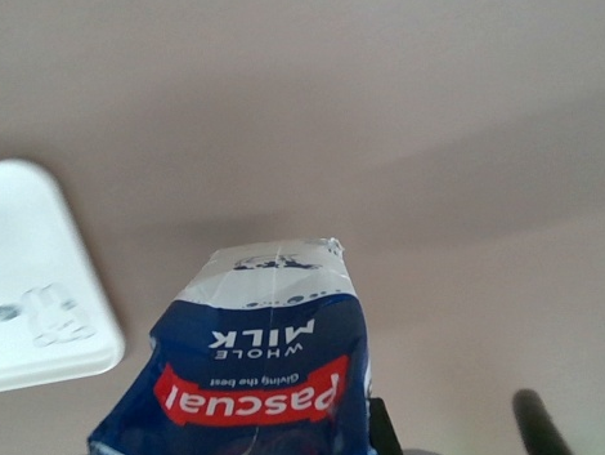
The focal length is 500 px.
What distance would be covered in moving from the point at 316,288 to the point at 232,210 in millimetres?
280

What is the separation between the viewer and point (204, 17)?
0.363m

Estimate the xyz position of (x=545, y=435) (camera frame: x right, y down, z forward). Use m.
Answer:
(0.082, 0.071, 0.168)

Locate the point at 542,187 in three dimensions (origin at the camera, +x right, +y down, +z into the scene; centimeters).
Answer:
(19.7, -3.3, 41.2)

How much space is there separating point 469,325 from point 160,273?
0.953 ft

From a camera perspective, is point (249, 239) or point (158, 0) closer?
point (158, 0)

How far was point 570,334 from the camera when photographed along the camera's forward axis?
0.471 meters

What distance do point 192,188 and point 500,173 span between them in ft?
0.831

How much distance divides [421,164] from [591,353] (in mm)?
262

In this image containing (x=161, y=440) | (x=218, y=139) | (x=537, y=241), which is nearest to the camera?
(x=161, y=440)

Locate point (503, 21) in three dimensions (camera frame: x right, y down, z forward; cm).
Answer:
(14.5, -14.8, 36.2)

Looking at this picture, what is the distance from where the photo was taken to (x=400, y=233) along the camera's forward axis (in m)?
0.431

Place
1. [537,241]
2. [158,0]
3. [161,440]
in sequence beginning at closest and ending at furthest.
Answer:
[161,440]
[158,0]
[537,241]

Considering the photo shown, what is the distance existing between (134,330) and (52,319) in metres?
0.077

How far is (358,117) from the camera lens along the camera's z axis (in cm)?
39.1

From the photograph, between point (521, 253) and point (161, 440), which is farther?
point (521, 253)

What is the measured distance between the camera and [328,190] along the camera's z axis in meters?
0.415

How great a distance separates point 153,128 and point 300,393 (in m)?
0.334

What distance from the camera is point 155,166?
1.342 feet

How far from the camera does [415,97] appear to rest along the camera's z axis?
384 mm

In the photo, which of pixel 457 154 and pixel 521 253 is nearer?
pixel 457 154

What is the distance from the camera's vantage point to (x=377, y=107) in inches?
15.27

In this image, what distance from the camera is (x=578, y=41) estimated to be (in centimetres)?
36.7
